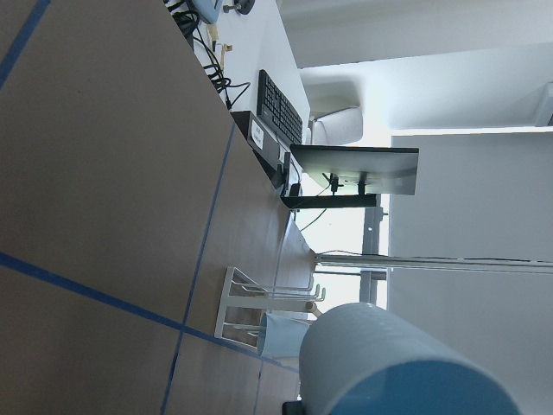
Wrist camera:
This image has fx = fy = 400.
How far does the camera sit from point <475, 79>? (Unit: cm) 224.8 cm
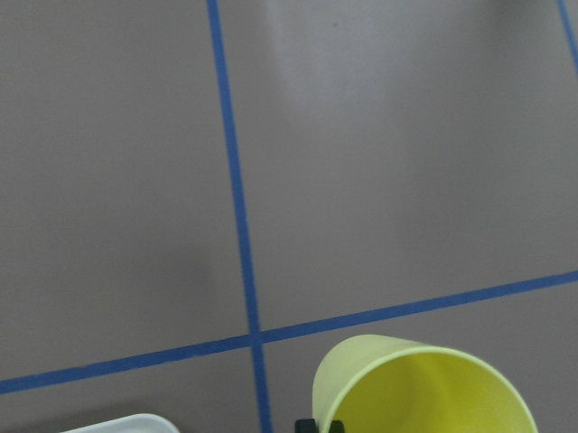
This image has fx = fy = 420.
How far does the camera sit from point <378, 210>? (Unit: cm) 39.2 cm
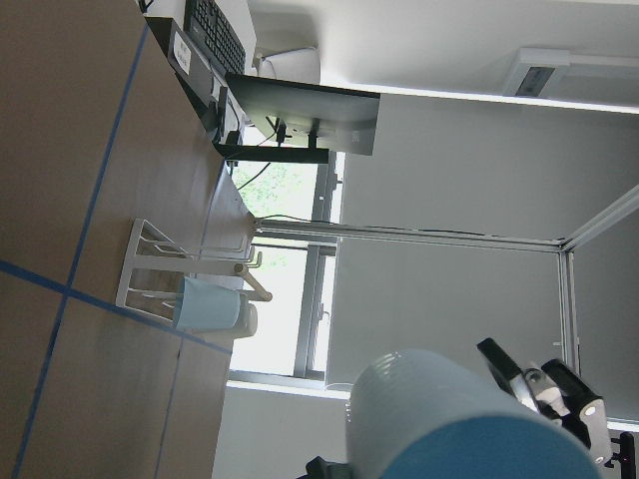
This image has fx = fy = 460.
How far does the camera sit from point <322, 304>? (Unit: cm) 272.1 cm
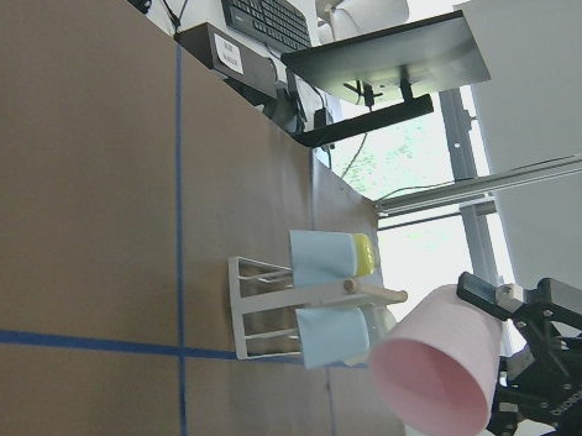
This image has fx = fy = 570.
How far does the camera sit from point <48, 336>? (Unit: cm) 49.4 cm
